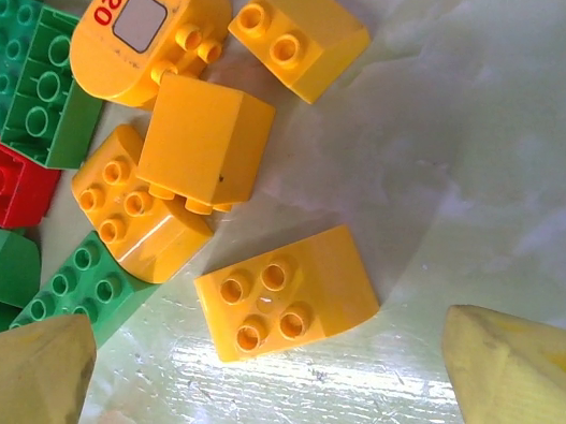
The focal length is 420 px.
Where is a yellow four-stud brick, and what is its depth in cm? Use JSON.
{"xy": [284, 292], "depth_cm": 13.7}
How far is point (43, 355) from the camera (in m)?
0.074
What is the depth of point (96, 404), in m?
0.186
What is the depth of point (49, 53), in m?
0.179
